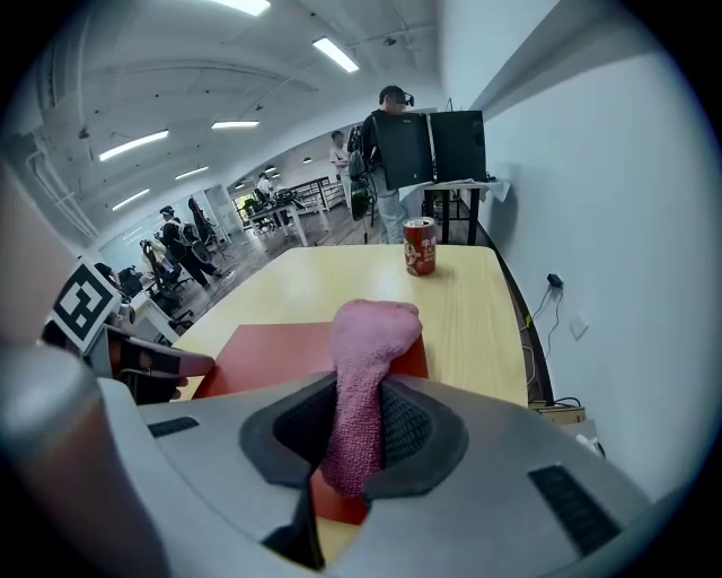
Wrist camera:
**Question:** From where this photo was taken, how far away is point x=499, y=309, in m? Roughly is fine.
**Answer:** 0.18

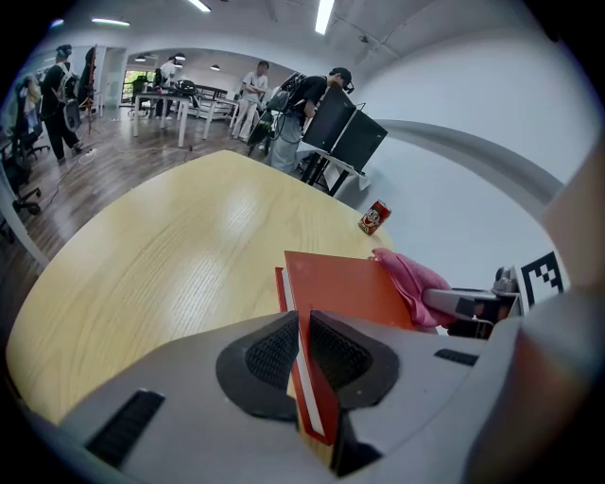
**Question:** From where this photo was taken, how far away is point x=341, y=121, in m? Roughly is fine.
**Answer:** 0.95

